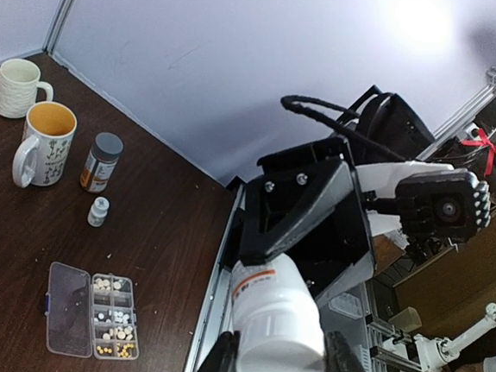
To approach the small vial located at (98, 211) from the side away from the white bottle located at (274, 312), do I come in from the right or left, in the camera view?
left
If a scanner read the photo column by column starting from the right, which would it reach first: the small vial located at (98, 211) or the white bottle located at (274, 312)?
the white bottle
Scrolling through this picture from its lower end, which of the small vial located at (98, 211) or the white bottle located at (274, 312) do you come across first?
the white bottle
